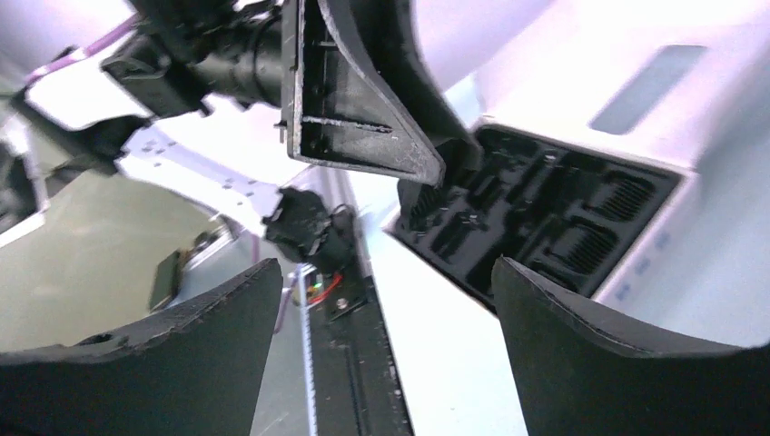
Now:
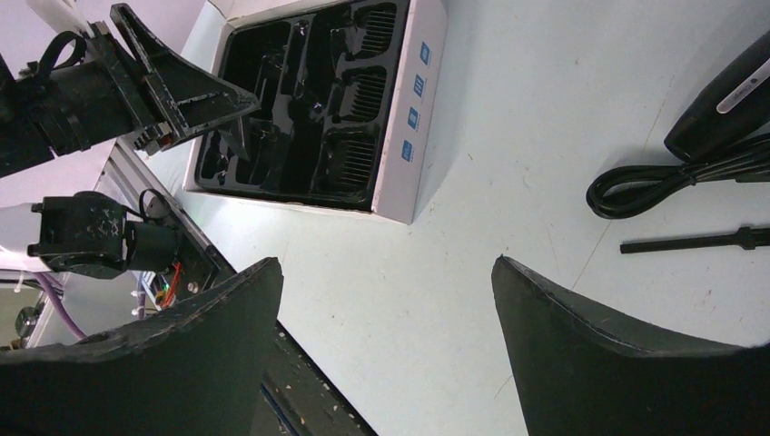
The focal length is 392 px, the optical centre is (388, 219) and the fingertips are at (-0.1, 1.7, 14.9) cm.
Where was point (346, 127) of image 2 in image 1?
[556, 266]
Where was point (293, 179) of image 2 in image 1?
[481, 276]
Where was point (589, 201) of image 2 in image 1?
out of view
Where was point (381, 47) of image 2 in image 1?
[623, 216]
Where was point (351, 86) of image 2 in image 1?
[575, 231]
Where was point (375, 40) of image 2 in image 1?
[619, 206]
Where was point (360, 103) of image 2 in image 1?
[579, 252]
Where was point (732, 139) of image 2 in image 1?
out of view
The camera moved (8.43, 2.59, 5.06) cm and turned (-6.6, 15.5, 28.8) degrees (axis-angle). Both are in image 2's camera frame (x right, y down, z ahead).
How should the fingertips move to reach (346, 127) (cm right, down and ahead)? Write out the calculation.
Same point in image 1: (556, 266)
Lens distortion: small
Corrected for the turn = (556, 266) rotated by (6.6, -15.5, -28.8) degrees = (436, 165)
Parallax in x = 436 - 346 = 90 px
Pixels from centre = 436 - 388 = 48 px
Depth = (focal length * move right - pixels from centre * move ahead) / parallax = (392 * 8.43 - 48 * 5.06) / 90 = (3304.56 - 242.88) / 90 = 3061.68 / 90 = 34.0 cm
Right of the camera = (x - centre x) * depth / focal length = (346 - 388) * 34.0 / 392 = -3.6 cm
Down from the camera = (y - centre y) * depth / focal length = (127 - 219) * 34.0 / 392 = -8.0 cm
From the fingertips = (right, down, depth) - fingertips = (-3.6, -8.0, 34.0) - (-0.1, 1.7, 14.9) = (-3.5, -9.7, 19.1) cm
If I closed now, would that point be between the fingertips? no
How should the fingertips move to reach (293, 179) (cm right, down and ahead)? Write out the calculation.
Same point in image 1: (481, 276)
Lens distortion: small
Corrected for the turn = (481, 276) rotated by (6.6, -15.5, -28.8) degrees = (382, 207)
Parallax in x = 382 - 293 = 89 px
Pixels from centre = 382 - 388 = -6 px
Depth = (focal length * move right - pixels from centre * move ahead) / parallax = (392 * 8.43 - (-6) * 5.06) / 89 = (3304.56 - (-30.36)) / 89 = 3334.92 / 89 = 37.5 cm
Right of the camera = (x - centre x) * depth / focal length = (293 - 388) * 37.5 / 392 = -9.1 cm
Down from the camera = (y - centre y) * depth / focal length = (179 - 219) * 37.5 / 392 = -3.8 cm
From the fingertips = (right, down, depth) - fingertips = (-9.1, -3.8, 37.5) - (-0.1, 1.7, 14.9) = (-9.0, -5.5, 22.6) cm
If I closed now, would that point be between the fingertips? no
